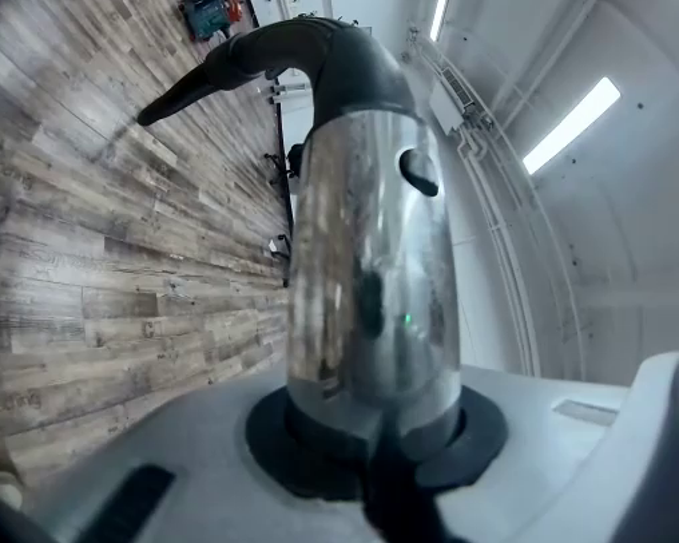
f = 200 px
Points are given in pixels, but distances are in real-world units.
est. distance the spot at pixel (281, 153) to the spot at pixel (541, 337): 16.8 ft
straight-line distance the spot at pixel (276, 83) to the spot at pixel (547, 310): 21.0 ft
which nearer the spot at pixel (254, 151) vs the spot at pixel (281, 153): The spot at pixel (254, 151)
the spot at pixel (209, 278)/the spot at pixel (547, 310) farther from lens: The spot at pixel (547, 310)
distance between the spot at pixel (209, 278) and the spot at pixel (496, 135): 12.6 ft
